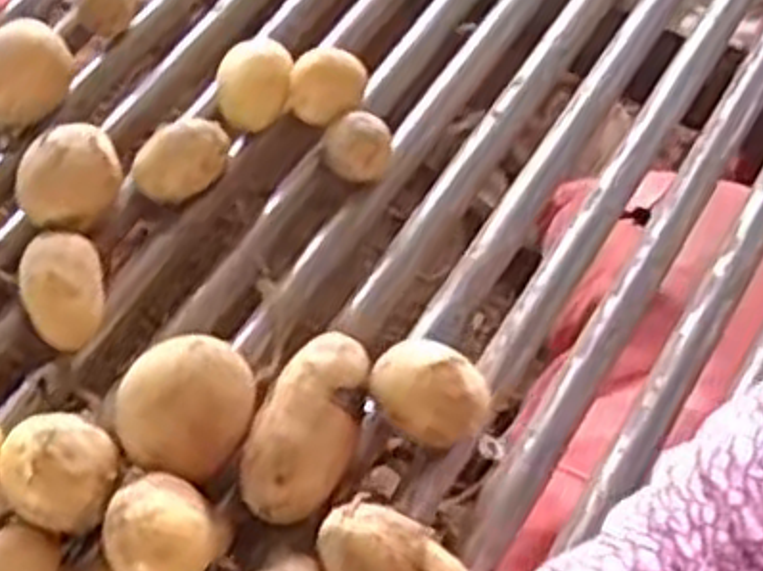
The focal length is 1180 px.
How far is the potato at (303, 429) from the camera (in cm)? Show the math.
Edge pixels: (350, 336), (265, 523)
Actual span: about 8.0 cm
Span in pixels = sqrt((350 - 265)^2 + (523 - 336)^2) = 205 px
Distance from the camera = focal length * actual span / span in pixels = 1180 * 8.0 / 205 = 46.0 cm
